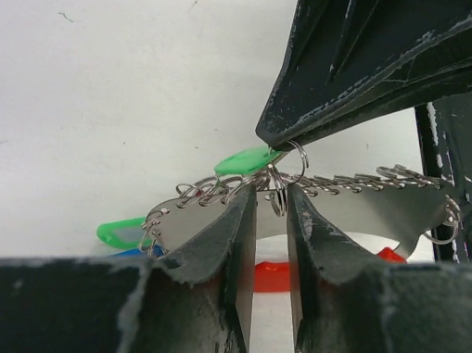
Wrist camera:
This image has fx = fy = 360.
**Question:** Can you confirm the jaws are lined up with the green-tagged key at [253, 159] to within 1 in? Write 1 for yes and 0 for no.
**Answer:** 1

